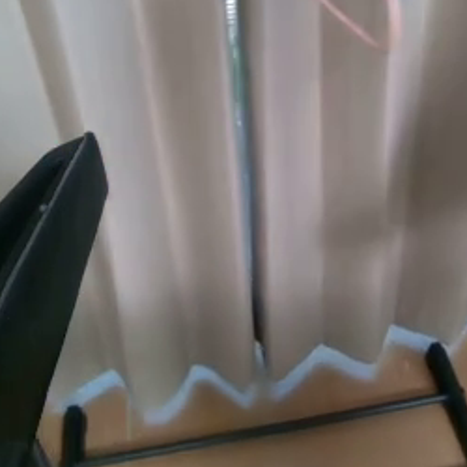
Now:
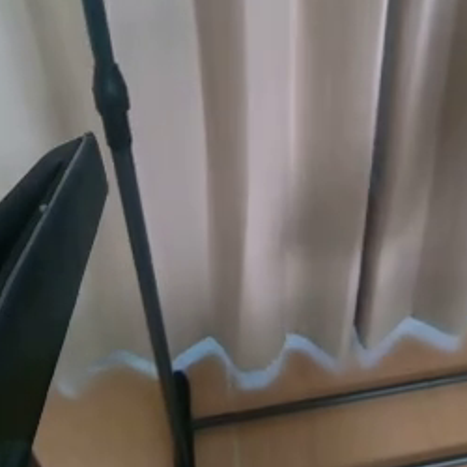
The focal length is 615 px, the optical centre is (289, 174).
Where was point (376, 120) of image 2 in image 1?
[244, 152]
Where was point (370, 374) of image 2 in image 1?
[282, 407]
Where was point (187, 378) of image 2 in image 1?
[85, 414]
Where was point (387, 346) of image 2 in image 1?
[299, 376]
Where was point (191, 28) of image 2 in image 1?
[33, 59]
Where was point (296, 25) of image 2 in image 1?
[149, 53]
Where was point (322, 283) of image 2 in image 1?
[218, 315]
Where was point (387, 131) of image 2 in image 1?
[259, 163]
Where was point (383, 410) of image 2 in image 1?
[289, 446]
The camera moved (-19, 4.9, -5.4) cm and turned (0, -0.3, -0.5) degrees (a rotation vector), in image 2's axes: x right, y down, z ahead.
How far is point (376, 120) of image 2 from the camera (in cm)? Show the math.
Same point in image 1: (244, 152)
Lens distortion: small
With the camera's turn undone = (244, 152) rotated by (0, 0.3, 0.5) degrees = (247, 152)
Disparity in x = 247 − 376 = -129 px
Pixels from centre = 247 − 289 = -42 px
Depth = (focal length × move right − pixels from centre × move ahead) / disparity = (615 × (-19) − (-42) × (-5.4)) / (-129) = (-11685 − 226.8) / (-129) = -11911.8 / (-129) = 92.3 cm
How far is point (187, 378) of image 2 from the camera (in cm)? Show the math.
Same point in image 1: (85, 414)
Lens distortion: small
With the camera's turn undone = (85, 414) rotated by (0, 0.3, 0.5) degrees = (86, 412)
Disparity in x = 86 − 187 = -101 px
Pixels from centre = 86 − 289 = -203 px
Depth = (focal length × move right − pixels from centre × move ahead) / disparity = (615 × (-19) − (-203) × (-5.4)) / (-101) = (-11685 − 1096.2) / (-101) = -12781.2 / (-101) = 126.5 cm
